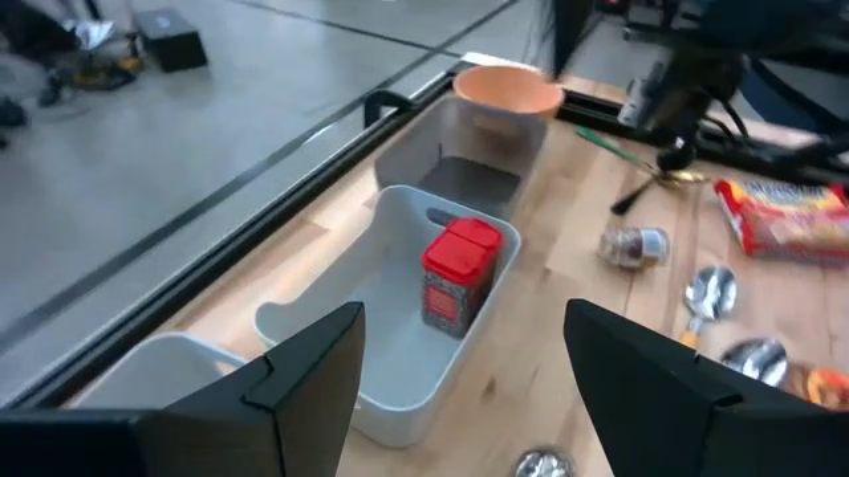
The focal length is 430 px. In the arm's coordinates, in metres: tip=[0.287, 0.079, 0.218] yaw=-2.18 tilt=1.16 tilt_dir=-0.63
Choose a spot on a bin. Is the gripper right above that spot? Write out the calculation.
Bin: at (386, 386)
Going straight down, the gripper lands: below the picture
Gap right in the picture ≈ -0.034 m
Gap up in the picture ≈ 0.106 m
Picture right, in the arm's axes = (cos(yaw), sin(yaw)) = (cos(-2.18), sin(-2.18)) = (-0.572, -0.820)
Picture up, in the arm's axes = (-sin(yaw), cos(yaw)) = (0.820, -0.572)
Move = gap right × picture right + gap up × picture up = -0.034 × (-0.572, -0.820) + 0.106 × (0.820, -0.572) = (0.106, -0.033) m
New position = tip + move = (0.287, 0.079) + (0.106, -0.033) = (0.393, 0.046) m
Distance to move = √(0.106² + (-0.033)²) = 0.111 m
Lined up (within 0.02 m)? 0.111 ≥ 0.02, so no
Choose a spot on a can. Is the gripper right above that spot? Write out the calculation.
Can: at (458, 270)
Going straight down, the gripper lands: below the picture
Gap right in the picture ≈ 0.018 m
Gap up in the picture ≈ 0.155 m
Picture right, in the arm's axes = (cos(yaw), sin(yaw)) = (cos(-2.18), sin(-2.18)) = (-0.572, -0.820)
Picture up, in the arm's axes = (-sin(yaw), cos(yaw)) = (0.820, -0.572)
Move = gap right × picture right + gap up × picture up = 0.018 × (-0.572, -0.820) + 0.155 × (0.820, -0.572) = (0.117, -0.103) m
New position = tip + move = (0.287, 0.079) + (0.117, -0.103) = (0.404, -0.024) m
Distance to move = √(0.117² + (-0.103)²) = 0.156 m
Lined up (within 0.02 m)? 0.156 ≥ 0.02, so no
